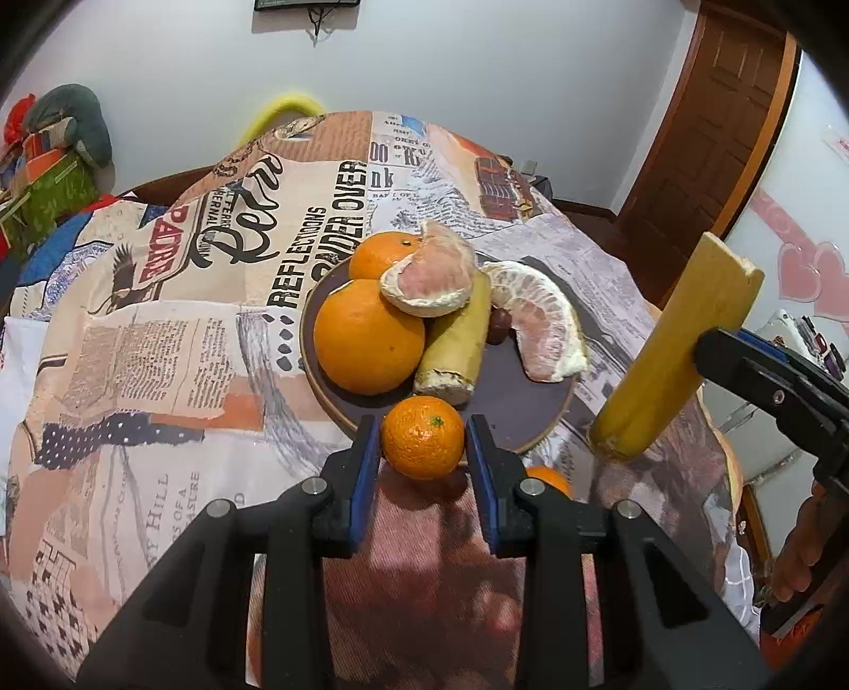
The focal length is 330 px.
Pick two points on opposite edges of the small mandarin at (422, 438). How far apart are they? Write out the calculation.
Actual span ≈ 3.2 cm
Edge pixels: (420, 480), (425, 396)
Apparent span = √((425 − 420)² + (480 − 396)²) = 84 px
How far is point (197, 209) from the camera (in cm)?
28.6
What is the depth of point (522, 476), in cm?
8.4
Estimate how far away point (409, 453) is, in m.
0.11
